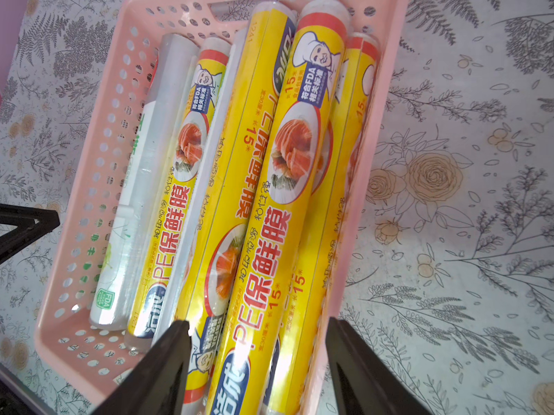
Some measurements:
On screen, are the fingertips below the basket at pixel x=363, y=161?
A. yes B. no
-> A
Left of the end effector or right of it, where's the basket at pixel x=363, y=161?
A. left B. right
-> B
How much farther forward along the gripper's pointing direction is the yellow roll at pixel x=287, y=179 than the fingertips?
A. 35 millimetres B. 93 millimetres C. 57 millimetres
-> B
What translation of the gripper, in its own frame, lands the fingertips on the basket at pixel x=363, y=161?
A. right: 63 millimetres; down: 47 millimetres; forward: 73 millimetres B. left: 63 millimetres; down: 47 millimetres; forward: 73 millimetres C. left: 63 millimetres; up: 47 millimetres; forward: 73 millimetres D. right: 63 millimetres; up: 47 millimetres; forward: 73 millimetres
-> D
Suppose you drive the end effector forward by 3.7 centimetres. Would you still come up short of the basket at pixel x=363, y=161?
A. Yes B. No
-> A
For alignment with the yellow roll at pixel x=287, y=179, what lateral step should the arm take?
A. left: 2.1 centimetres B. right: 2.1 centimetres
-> B
